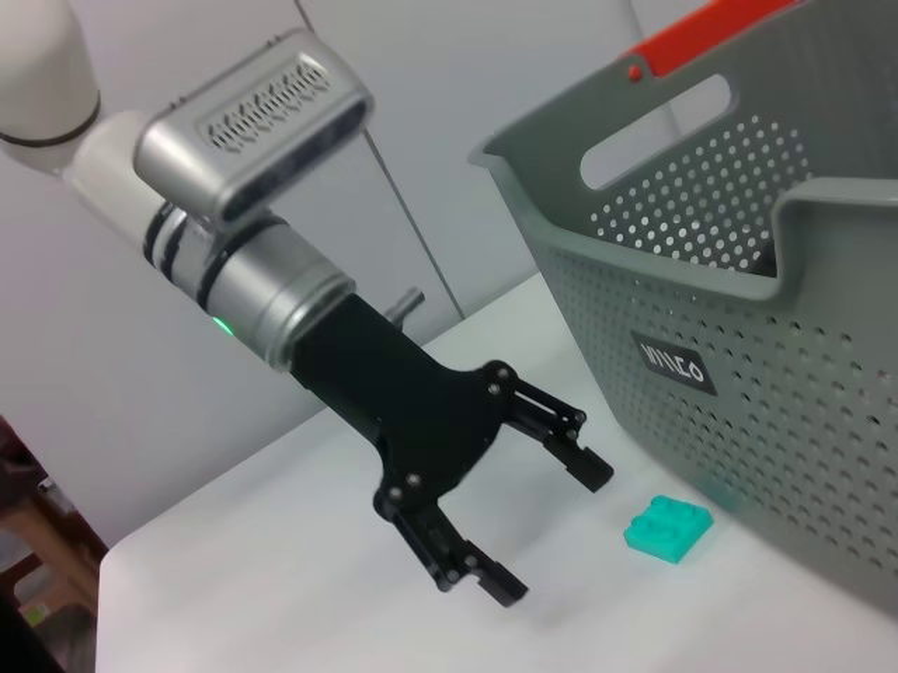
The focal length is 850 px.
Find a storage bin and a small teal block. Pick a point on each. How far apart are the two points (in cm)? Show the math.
Storage bin: pixel (786, 351), depth ≈ 27.4 cm
Small teal block: pixel (669, 530), depth ≈ 41.1 cm
Offset in the image plane ≈ 8.8 cm
Depth offset = 41.1 - 27.4 = 13.7 cm
Straight-line distance = √(offset in the image plane² + depth offset²) = √(8.8² + 13.7²) = 16.3 cm
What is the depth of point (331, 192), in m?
0.735
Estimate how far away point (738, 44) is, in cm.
50.8
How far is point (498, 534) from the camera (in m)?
0.485
